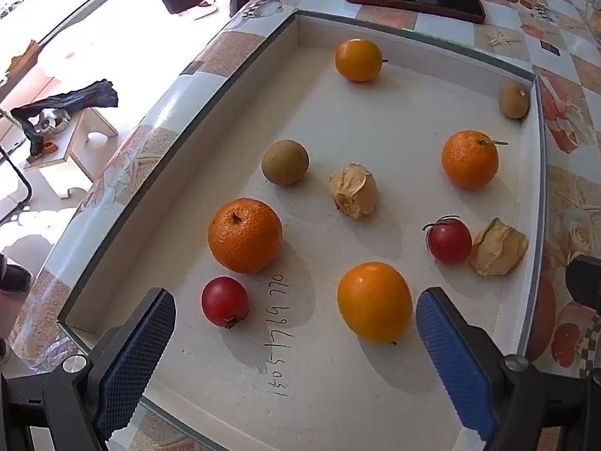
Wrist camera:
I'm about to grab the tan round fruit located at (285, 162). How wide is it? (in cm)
Around 2.7 centimeters.
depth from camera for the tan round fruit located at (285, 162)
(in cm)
Around 19.3 centimeters.
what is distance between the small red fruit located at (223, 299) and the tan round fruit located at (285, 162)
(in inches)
Around 3.3 inches.
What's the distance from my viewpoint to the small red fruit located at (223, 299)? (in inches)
Around 6.0 inches.
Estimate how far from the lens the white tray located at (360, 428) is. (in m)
Around 0.134 meters.
